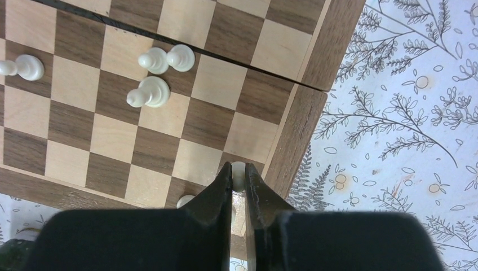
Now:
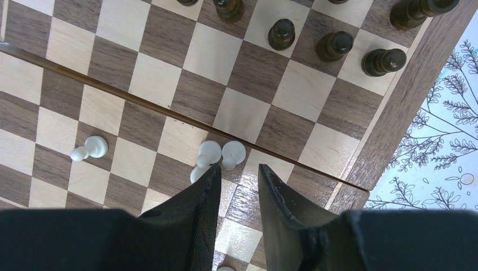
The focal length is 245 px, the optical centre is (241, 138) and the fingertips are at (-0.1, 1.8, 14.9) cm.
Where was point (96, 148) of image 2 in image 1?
[29, 67]
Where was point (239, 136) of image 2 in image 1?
[186, 42]
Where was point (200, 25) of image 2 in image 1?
out of view
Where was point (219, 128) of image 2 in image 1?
[164, 34]
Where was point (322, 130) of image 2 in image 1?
[272, 26]
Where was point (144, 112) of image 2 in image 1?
[80, 22]
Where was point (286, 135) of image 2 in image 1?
[236, 36]
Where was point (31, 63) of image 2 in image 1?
out of view
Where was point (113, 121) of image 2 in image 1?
[46, 36]
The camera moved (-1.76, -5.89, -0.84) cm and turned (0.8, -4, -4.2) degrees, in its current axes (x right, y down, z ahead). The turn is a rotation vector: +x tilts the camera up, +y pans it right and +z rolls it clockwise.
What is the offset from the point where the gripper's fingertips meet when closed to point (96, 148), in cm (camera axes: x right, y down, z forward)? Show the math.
In image 1: (29, 67)
Lens distortion: small
Corrected for the turn = (29, 67) rotated by (-0.8, 4, 4.2) degrees = (63, 61)
Shift in y = 61 - 148 = -87 px
Pixels from centre = 61 - 138 = -77 px
Depth = (focal length · move down - pixels from centre · move ahead) / shift = (245 · (-5.89) - (-77) · (-0.84)) / (-87) = (-1443.05 - 64.68) / (-87) = -1507.73 / (-87) = 17.3 cm
Right of the camera = (x - centre x) · depth / focal length = (96 - 241) · 17.3 / 245 = -10.2 cm
Down from the camera = (y - centre y) · depth / focal length = (148 - 138) · 17.3 / 245 = 0.7 cm
Offset = (right, down, depth) - fingertips = (-10.2, 0.7, 17.3) - (-0.1, 1.8, 14.9) = (-10.1, -1.1, 2.4) cm
Would closing now pinch that exact spot? no
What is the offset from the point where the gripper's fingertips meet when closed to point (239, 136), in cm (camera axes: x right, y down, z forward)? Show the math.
In image 1: (186, 42)
Lens distortion: small
Corrected for the turn = (186, 42) rotated by (-0.8, 4, 4.2) degrees = (211, 44)
Shift in y = 44 - 136 = -92 px
Pixels from centre = 44 - 138 = -94 px
Depth = (focal length · move down - pixels from centre · move ahead) / shift = (245 · (-5.89) - (-94) · (-0.84)) / (-92) = (-1443.05 - 78.96) / (-92) = -1522.01 / (-92) = 16.5 cm
Right of the camera = (x - centre x) · depth / focal length = (239 - 241) · 16.5 / 245 = -0.1 cm
Down from the camera = (y - centre y) · depth / focal length = (136 - 138) · 16.5 / 245 = -0.1 cm
Offset = (right, down, depth) - fingertips = (-0.1, -0.1, 16.5) - (-0.1, 1.8, 14.9) = (0.0, -1.9, 1.6) cm
Would closing now pinch that exact spot? no
